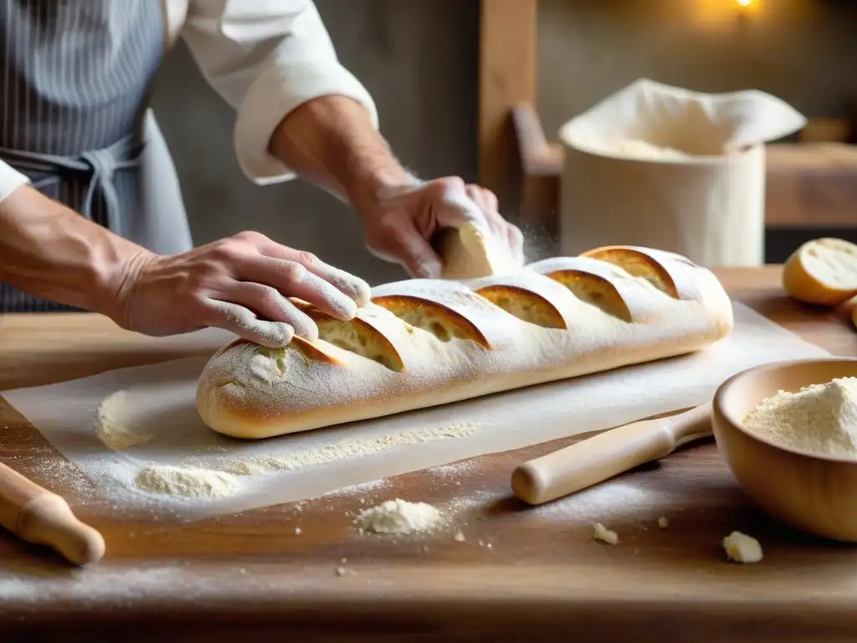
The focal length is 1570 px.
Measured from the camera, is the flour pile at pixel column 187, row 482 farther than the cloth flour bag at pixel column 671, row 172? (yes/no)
no
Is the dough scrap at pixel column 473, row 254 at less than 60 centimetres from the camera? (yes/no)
no
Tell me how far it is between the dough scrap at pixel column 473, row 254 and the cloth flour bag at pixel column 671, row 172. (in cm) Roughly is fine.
46 centimetres
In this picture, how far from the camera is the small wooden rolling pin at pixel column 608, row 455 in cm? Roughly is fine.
104 centimetres
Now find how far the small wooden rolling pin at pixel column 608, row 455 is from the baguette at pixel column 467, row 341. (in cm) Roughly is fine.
19 centimetres
